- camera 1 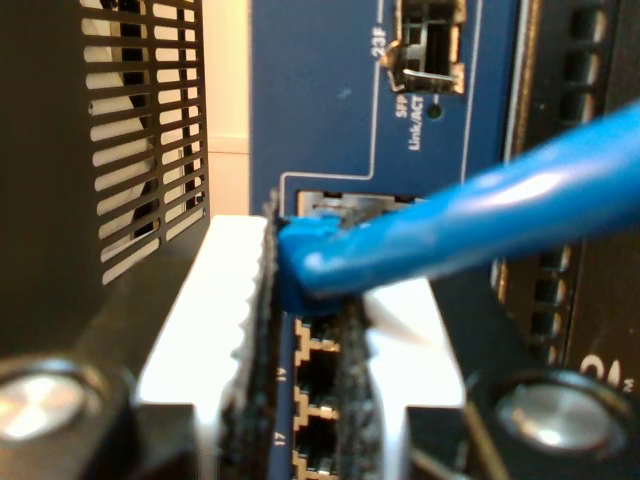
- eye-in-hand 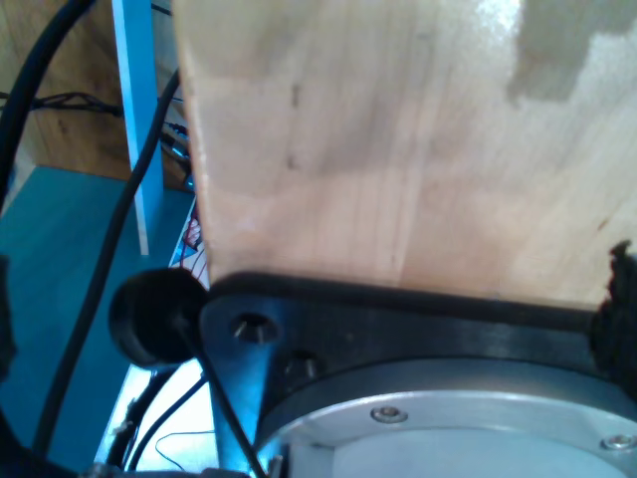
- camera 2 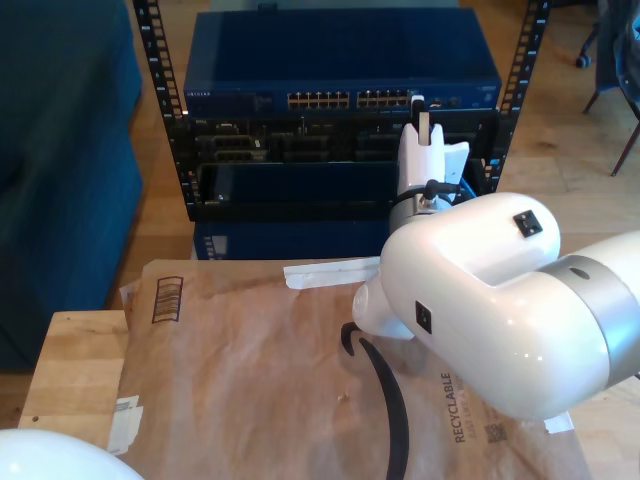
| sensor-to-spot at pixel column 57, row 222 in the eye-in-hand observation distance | 140.4 cm |
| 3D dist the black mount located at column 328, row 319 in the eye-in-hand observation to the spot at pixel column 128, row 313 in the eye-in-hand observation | 5.1 cm |
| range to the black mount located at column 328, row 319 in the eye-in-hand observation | 13.7 cm |
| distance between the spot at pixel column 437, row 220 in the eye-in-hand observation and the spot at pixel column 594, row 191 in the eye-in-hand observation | 2.9 cm |
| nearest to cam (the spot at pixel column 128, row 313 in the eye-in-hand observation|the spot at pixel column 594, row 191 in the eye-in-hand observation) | The spot at pixel column 594, row 191 in the eye-in-hand observation |
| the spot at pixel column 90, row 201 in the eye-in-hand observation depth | 145.7 cm |
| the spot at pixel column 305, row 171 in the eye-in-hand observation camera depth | 11.5 cm |
